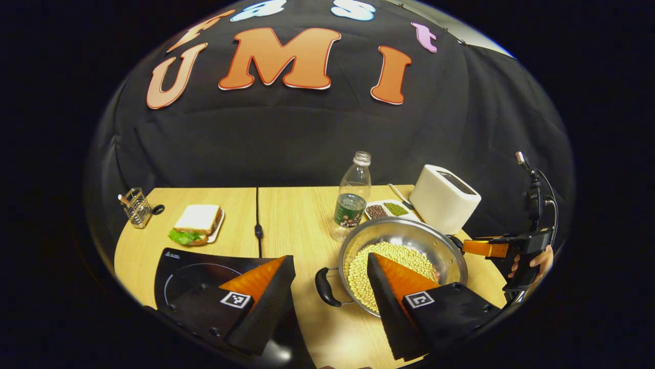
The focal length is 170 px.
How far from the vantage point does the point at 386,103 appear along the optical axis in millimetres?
454

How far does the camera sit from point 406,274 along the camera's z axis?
97 mm

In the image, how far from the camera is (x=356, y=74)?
0.383 meters

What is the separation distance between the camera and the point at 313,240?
1.163 ft

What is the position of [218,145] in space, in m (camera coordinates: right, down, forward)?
(-0.344, -0.146, 0.415)

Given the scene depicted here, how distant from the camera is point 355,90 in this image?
0.412m

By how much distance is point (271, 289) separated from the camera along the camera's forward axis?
8.5 centimetres

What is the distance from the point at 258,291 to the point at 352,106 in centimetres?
52.4

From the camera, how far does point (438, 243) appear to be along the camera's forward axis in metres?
0.282

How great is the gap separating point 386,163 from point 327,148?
25.4 cm

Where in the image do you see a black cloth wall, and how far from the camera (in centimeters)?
(286,138), 46.2 centimeters

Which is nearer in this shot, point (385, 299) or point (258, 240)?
point (385, 299)

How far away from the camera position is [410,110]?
19.09 inches

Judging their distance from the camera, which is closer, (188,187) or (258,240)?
(258,240)

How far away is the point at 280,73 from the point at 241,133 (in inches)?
9.25

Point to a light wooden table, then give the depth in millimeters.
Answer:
(297,210), 436 millimeters

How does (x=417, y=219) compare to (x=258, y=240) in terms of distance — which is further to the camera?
(x=417, y=219)

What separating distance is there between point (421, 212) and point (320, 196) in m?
0.326

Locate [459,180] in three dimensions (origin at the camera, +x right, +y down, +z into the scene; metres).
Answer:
(0.393, -0.019, 0.364)
